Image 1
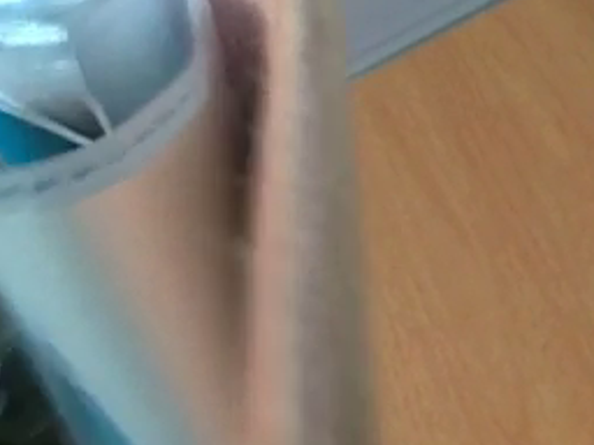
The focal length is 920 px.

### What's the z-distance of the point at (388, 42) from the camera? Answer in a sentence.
The depth is 73.6 cm.

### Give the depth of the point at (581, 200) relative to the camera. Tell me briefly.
54.6 cm, roughly.

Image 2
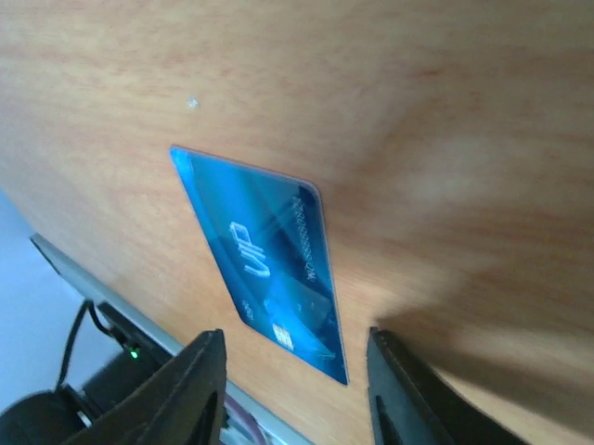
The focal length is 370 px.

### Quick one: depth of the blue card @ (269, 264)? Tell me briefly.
Close to 11.1 cm.

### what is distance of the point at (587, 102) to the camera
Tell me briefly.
About 4.0 cm.

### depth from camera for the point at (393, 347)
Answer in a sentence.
It's 8.1 cm away.

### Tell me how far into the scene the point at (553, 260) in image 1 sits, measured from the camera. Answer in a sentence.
The camera is 53.3 cm from the point at (553, 260) in image 1.

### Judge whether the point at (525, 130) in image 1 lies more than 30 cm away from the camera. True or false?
True.

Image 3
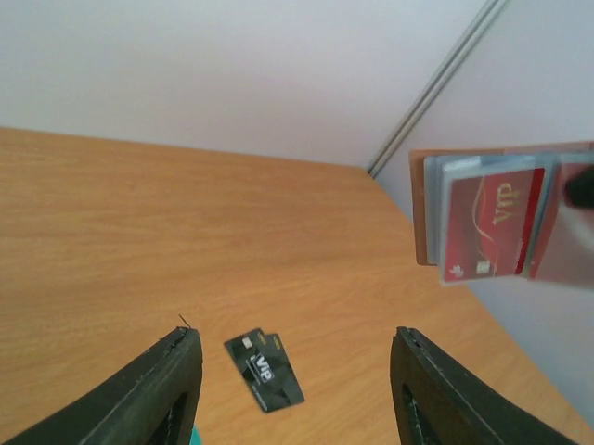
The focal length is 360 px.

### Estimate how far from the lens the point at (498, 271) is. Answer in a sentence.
I'd estimate 24.9 cm.

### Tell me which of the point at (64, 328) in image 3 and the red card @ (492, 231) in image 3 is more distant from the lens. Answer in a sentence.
The point at (64, 328) in image 3 is farther.

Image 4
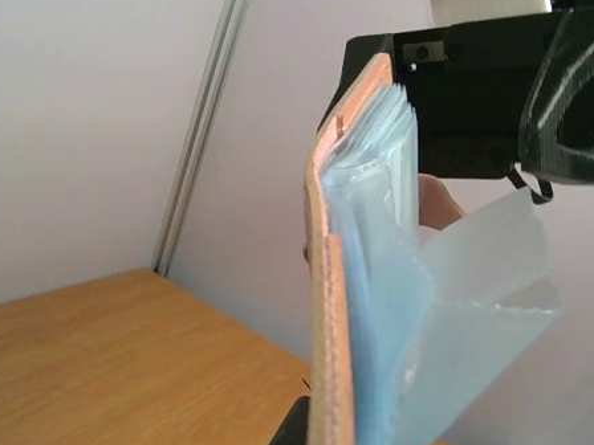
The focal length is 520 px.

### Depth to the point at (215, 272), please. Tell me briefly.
Maybe 98.9 cm.

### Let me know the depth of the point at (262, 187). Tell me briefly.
About 92.6 cm from the camera.

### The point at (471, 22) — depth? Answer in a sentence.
It's roughly 21.2 cm from the lens.

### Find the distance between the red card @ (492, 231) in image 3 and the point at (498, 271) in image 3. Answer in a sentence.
That's roughly 3.3 cm.

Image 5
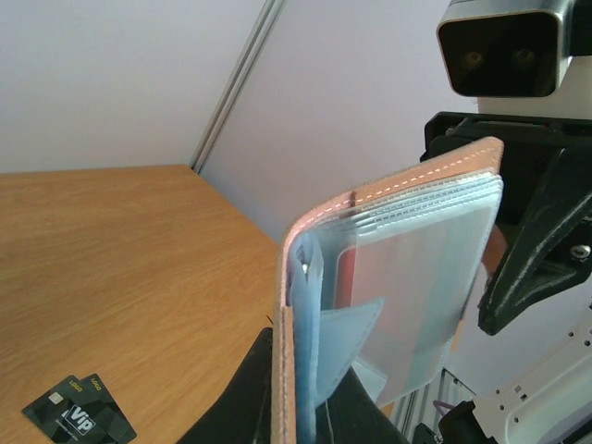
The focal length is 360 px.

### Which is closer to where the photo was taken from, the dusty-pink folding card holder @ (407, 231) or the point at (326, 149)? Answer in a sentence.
The dusty-pink folding card holder @ (407, 231) is nearer.

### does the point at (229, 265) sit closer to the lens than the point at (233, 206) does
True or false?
True.

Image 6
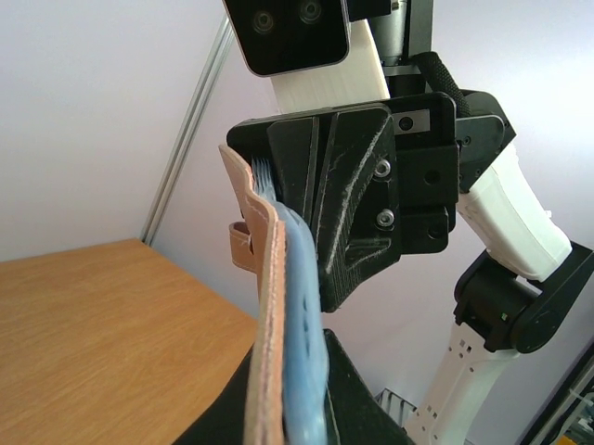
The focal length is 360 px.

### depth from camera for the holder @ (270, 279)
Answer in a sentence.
I'd estimate 7.5 cm.

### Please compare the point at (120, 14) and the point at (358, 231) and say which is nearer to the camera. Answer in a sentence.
That would be the point at (358, 231).

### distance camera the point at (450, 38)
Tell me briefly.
Around 70.6 cm.

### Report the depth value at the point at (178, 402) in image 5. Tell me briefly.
Close to 42.2 cm.

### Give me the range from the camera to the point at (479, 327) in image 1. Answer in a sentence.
The depth is 52.9 cm.

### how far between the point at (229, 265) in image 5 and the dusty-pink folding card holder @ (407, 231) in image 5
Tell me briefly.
Looks like 61.5 cm.

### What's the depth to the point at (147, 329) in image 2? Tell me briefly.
Maybe 32.3 cm.

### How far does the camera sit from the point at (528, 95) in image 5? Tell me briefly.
Roughly 15.4 cm from the viewpoint.

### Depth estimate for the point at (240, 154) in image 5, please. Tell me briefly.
Approximately 90.0 cm.

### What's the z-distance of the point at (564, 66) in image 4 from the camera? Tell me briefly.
15.8 cm or so.

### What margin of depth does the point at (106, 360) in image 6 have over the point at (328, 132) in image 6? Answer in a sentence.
I'd say 42.4 cm.

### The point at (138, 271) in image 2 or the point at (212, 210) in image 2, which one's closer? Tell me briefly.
The point at (212, 210) in image 2, it seems.

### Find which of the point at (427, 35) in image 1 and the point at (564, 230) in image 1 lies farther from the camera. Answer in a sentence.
The point at (427, 35) in image 1 lies farther out.

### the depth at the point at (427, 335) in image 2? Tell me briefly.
8.3 cm, roughly.

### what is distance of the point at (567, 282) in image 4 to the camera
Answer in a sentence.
I'd estimate 71.9 cm.

